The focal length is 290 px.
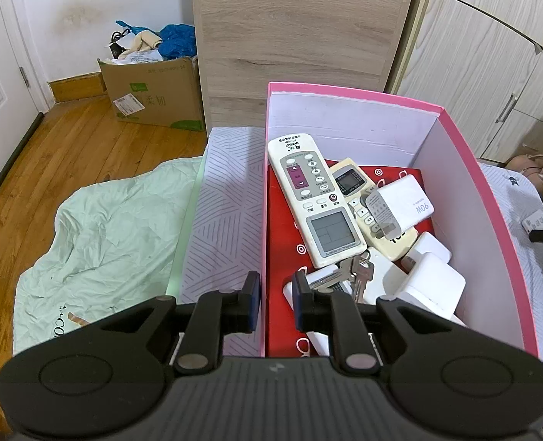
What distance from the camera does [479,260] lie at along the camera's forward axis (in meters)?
0.212

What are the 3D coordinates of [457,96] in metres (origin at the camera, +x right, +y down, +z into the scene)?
(0.464, -0.306, 0.554)

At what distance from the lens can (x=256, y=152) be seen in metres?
0.334

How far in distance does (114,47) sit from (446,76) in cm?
98.2

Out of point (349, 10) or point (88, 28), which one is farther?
point (88, 28)

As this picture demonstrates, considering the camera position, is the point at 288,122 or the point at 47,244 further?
the point at 47,244

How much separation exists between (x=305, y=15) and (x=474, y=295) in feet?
1.857

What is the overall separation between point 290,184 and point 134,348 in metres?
0.219

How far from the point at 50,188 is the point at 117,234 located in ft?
1.240

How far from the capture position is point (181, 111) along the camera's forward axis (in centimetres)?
79.1

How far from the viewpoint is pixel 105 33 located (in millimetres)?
775

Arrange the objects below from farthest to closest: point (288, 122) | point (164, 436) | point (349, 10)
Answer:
point (349, 10)
point (288, 122)
point (164, 436)

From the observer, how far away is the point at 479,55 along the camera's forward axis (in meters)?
0.446

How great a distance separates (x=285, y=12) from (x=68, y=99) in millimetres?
1117

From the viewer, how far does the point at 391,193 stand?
0.847ft

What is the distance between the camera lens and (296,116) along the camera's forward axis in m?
0.290

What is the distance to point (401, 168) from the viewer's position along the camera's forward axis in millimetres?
327

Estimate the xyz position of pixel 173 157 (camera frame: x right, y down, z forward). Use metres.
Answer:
(-0.294, -0.188, 0.810)

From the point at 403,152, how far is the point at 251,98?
1.484 ft

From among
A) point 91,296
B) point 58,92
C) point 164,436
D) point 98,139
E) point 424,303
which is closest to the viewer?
point 164,436

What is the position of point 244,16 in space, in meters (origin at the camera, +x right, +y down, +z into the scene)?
(-0.057, -0.419, 0.480)

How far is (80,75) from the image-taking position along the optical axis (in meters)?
0.916

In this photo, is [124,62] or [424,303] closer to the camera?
[424,303]
